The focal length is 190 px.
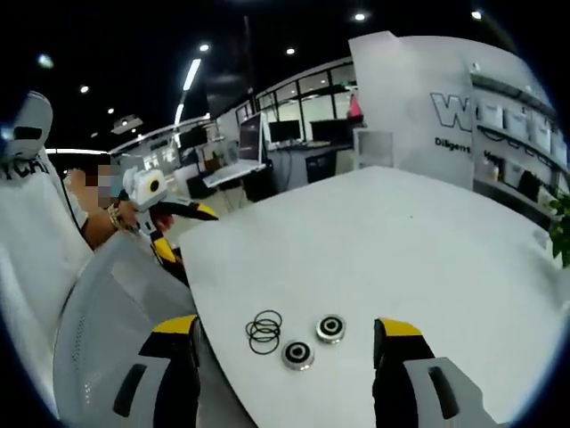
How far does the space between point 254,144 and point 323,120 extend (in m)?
3.193

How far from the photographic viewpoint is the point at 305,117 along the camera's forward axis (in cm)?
372.7

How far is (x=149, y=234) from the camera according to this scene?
26.4 centimetres

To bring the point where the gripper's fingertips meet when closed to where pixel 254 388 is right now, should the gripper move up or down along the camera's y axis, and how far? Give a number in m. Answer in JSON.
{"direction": "down", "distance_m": 0.139}

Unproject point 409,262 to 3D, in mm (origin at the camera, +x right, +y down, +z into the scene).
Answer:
(253, 71, 326)

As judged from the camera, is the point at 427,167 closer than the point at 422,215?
No

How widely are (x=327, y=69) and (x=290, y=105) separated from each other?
141.6 cm

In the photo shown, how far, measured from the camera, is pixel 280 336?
24.1 cm

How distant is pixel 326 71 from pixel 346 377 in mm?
4236

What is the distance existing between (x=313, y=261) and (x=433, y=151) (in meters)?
2.414

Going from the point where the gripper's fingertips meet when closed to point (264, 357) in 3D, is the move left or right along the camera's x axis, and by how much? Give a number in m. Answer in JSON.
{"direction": "left", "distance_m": 0.036}

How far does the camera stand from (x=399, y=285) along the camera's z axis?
0.926 ft

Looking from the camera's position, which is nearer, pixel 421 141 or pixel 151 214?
pixel 151 214

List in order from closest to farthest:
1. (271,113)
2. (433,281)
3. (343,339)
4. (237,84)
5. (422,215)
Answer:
(343,339) < (433,281) < (422,215) < (237,84) < (271,113)

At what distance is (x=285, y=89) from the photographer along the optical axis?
3706mm

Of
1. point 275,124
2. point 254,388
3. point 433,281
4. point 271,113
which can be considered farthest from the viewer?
point 271,113

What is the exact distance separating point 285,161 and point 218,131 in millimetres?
3408

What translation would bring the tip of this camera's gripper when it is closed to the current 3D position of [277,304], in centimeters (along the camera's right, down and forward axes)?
(-2.0, 6.5, 17.0)

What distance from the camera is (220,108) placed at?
0.711 m

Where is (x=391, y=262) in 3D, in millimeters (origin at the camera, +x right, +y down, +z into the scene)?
(212, 70, 337)

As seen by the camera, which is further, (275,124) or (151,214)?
(275,124)

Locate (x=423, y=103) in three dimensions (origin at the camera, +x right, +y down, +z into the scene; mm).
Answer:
(1650, -1509, 1443)

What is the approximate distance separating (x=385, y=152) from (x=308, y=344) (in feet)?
6.244

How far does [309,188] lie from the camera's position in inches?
31.02

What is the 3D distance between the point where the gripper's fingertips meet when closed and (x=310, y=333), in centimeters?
14.7

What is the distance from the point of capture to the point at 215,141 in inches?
155.96

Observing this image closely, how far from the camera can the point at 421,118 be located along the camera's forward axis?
1.565 meters
